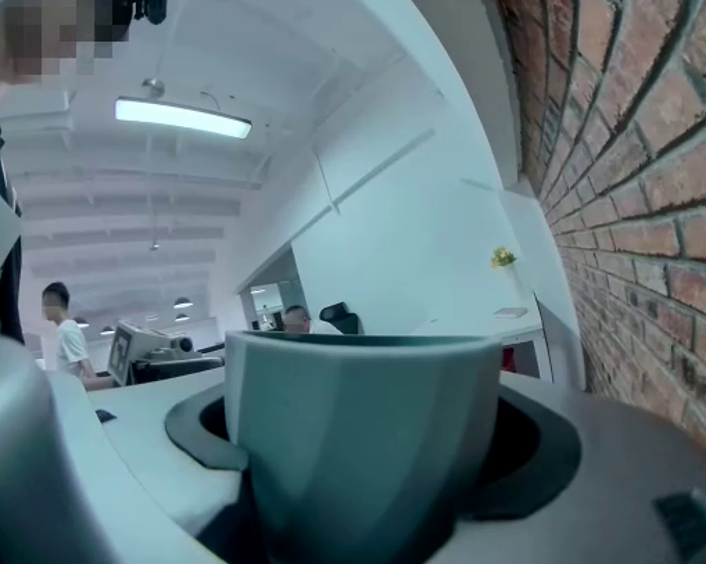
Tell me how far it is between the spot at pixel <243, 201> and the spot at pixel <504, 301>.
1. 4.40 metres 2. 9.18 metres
1. 4.40 metres
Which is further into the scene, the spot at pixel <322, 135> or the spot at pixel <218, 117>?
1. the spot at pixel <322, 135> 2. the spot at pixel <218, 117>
1. the spot at pixel <322, 135>
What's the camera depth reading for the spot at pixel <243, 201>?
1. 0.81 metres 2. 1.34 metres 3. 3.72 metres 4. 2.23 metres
3. 3.72 metres
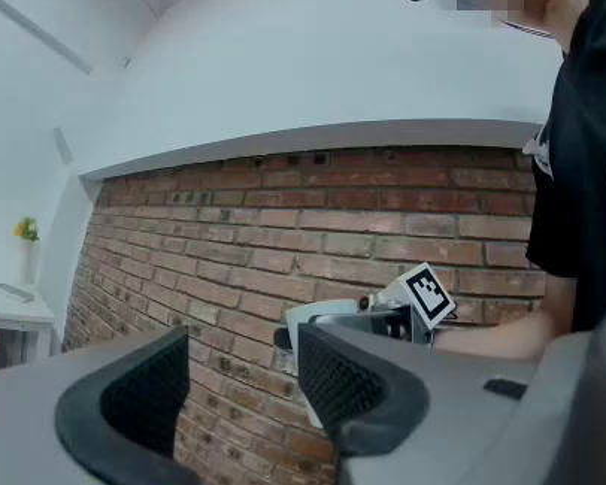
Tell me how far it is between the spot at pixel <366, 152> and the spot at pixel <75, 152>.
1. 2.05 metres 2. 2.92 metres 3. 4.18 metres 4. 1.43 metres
4. 1.43 metres
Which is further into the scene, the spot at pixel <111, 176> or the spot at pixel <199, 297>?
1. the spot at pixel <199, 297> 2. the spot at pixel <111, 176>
2. the spot at pixel <111, 176>
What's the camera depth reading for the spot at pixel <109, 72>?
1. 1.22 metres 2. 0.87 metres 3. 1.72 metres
2. 0.87 metres
